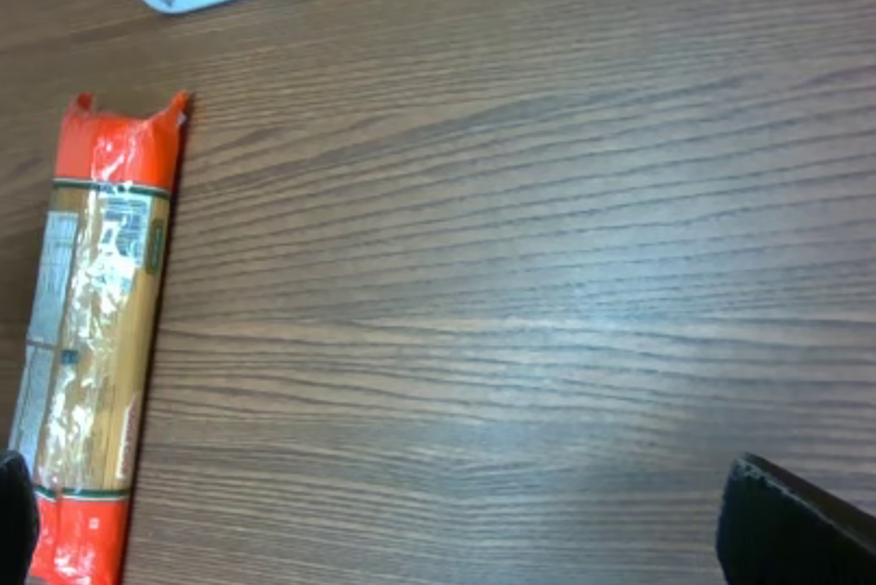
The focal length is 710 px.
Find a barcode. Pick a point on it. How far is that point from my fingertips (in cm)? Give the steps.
Where the fingertips would meet: pixel (372, 492), depth ≈ 9.5 cm
Barcode: pixel (59, 238), depth ≈ 43.2 cm
Forward = object depth - fingertip depth = 43.2 - 9.5 = 33.7 cm
Right of the fingertips ≈ -19.3 cm
Down from the fingertips ≈ -3.2 cm
Total distance = √(forward² + right² + down²) = √(33.7² + (-19.3)² + (-3.2)²) = 39.0 cm
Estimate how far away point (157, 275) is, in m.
0.435
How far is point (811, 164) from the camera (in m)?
0.337
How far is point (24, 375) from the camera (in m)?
0.431
